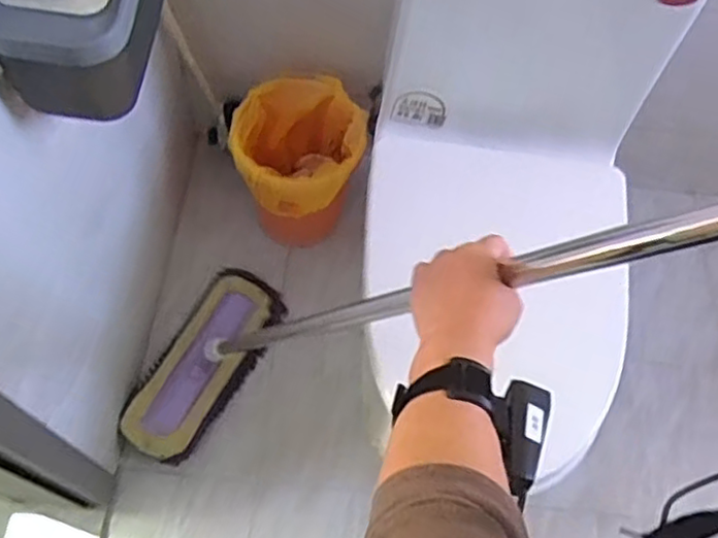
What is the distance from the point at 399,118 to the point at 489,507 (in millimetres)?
753

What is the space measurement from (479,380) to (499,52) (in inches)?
23.86

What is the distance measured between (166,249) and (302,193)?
11.11 inches

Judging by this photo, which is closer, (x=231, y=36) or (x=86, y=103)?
(x=86, y=103)

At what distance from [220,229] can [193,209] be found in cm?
6.6

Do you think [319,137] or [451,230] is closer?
[451,230]

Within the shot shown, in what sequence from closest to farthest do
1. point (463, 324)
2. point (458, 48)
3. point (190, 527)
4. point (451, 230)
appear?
point (463, 324), point (458, 48), point (451, 230), point (190, 527)

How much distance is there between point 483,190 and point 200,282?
59.1cm

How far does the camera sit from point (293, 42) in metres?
1.235

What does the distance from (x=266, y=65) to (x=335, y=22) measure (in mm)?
179

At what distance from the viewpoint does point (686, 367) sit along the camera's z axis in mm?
1332

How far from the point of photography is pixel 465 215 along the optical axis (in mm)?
1008

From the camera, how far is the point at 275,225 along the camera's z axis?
4.521 feet

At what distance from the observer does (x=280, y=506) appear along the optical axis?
114.2 cm

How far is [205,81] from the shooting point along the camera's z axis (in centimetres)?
132.0

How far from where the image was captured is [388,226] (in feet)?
3.308

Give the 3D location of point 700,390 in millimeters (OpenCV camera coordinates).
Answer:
(660, 234, 1321)

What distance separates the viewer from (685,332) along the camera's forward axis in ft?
4.435

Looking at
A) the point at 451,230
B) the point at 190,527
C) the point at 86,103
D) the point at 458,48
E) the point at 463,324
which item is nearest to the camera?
the point at 463,324

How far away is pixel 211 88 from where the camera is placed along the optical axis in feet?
4.367

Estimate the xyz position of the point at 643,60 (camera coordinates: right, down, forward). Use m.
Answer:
(0.371, -0.272, 0.893)

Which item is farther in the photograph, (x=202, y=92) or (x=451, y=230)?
(x=202, y=92)

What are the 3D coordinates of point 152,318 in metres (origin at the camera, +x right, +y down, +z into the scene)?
(-0.376, 0.091, 1.246)
